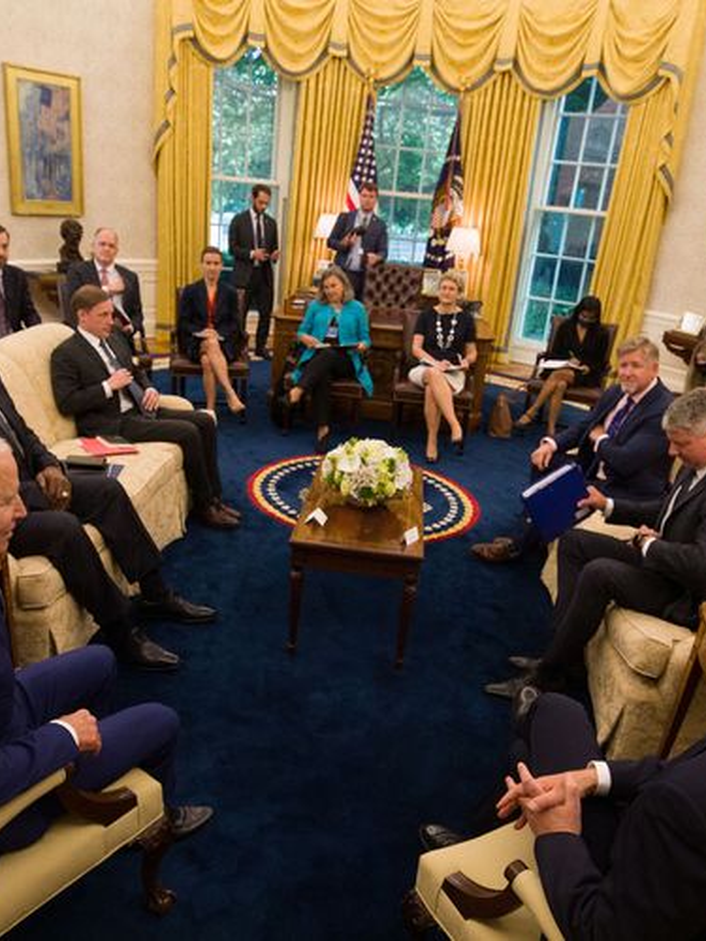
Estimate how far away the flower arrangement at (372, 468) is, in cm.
306.8
